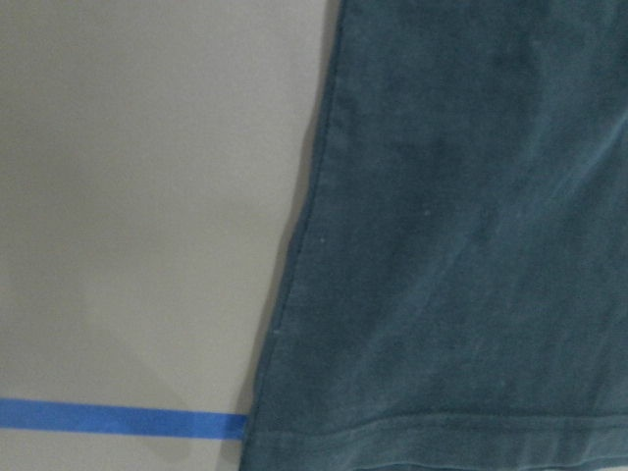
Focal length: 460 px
What's the z-distance of pixel <334, 130> from the camera?
Options: 0.139 m | 0.088 m
0.139 m
Could you check if pixel <31, 418> is closer to the camera than 0.2 m?
Options: No | Yes
Yes
If I'm looking through this camera, how far away is pixel <286, 286>?
Options: 0.069 m | 0.015 m | 0.033 m | 0.147 m
0.147 m
farther from camera: pixel <13, 237> or pixel <512, 256>?
Options: pixel <512, 256> | pixel <13, 237>
pixel <512, 256>
What depth does the camera see pixel <566, 371> at?
Options: 0.837 m | 0.189 m | 0.090 m | 0.398 m
0.189 m
How far is it from pixel <566, 371> over to pixel <451, 137>?
Options: 0.030 m | 0.114 m | 0.059 m | 0.016 m
0.114 m
Guess how far pixel <451, 137> is from the lens.
Options: 0.088 m | 0.149 m | 0.253 m | 0.052 m
0.149 m
distance pixel <334, 130> and pixel <13, 237>
Options: 0.095 m | 0.051 m | 0.028 m | 0.015 m
0.095 m
